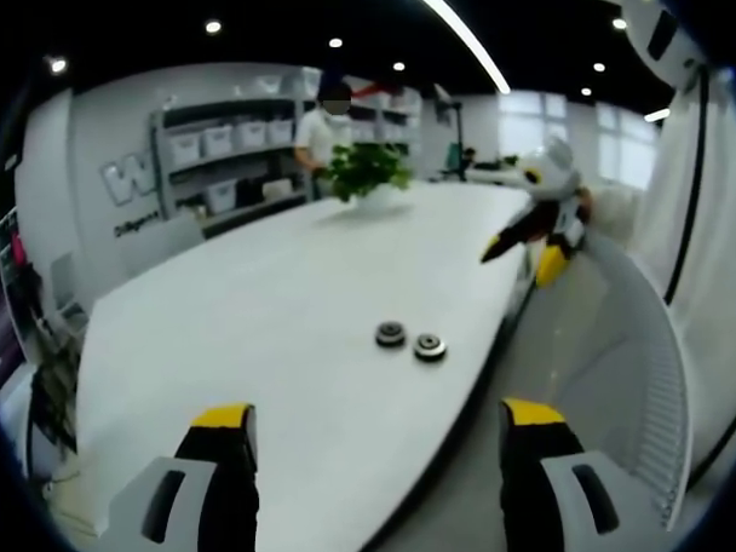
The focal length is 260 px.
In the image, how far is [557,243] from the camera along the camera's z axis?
0.233 meters

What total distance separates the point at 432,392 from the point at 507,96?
18.455ft

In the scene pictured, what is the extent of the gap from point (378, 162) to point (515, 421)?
3.082 ft

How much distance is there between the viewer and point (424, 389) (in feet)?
0.884

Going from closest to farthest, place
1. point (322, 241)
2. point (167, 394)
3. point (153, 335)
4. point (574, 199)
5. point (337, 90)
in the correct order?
1. point (574, 199)
2. point (167, 394)
3. point (153, 335)
4. point (322, 241)
5. point (337, 90)

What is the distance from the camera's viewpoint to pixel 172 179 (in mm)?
1906

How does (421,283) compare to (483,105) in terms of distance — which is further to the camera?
(483,105)

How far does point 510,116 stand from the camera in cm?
373.5

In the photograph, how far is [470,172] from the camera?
3.150 meters

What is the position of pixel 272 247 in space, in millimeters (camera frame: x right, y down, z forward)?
(-304, -93, 784)

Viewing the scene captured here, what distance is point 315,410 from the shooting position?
253mm

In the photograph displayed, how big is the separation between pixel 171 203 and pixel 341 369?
2366 mm

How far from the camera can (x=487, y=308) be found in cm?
39.4

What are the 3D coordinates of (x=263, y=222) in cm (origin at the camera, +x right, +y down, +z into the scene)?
(-51.0, -26.6, 116.8)

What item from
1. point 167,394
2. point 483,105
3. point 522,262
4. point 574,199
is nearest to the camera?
point 574,199

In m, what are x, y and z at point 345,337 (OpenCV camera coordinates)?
(-0.033, 0.089, 0.366)

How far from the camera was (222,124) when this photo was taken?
205.1 centimetres

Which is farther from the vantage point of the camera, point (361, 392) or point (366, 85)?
point (366, 85)

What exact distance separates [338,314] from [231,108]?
2536 millimetres

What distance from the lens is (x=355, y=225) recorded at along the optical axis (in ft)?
2.971

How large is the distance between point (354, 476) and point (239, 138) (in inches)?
97.96

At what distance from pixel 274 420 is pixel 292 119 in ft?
10.044
